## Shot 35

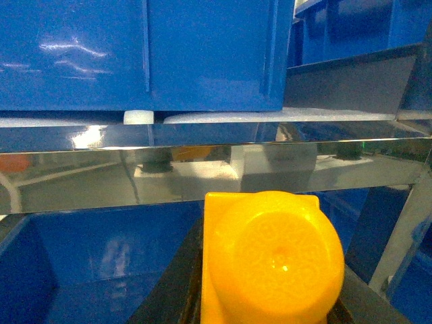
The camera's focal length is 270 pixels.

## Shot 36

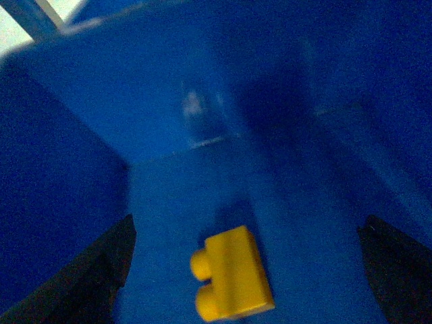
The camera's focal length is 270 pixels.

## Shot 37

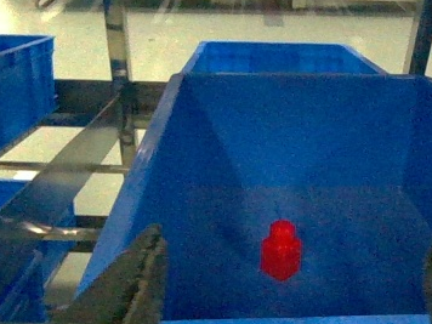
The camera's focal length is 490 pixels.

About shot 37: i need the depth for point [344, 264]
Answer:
about 543 millimetres
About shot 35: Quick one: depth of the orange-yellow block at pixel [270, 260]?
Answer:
about 60 millimetres
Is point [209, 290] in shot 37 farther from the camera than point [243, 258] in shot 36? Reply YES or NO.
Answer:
YES
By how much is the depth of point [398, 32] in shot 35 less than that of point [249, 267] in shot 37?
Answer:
218 millimetres
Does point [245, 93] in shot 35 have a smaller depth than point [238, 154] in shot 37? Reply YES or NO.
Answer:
YES
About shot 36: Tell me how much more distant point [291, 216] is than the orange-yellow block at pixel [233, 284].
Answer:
about 61 millimetres
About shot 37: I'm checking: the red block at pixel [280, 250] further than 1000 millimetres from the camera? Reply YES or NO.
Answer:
NO
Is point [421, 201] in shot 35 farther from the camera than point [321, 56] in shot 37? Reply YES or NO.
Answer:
NO
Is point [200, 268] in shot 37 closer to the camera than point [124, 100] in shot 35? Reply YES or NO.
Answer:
NO
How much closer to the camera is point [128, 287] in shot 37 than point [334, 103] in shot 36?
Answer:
243 millimetres
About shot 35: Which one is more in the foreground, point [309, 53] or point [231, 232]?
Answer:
point [231, 232]
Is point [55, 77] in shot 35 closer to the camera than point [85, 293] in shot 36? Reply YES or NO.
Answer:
NO
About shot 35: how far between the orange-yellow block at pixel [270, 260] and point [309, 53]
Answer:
about 538 millimetres
